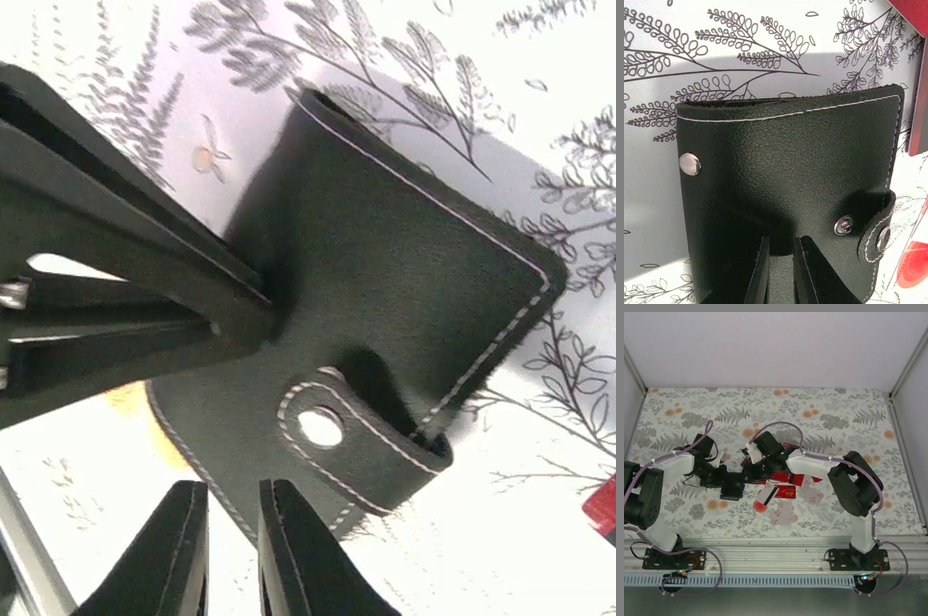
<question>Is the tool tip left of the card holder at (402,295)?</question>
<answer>Yes.</answer>
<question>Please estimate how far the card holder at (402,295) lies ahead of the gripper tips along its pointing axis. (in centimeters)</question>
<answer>3.9 cm.</answer>
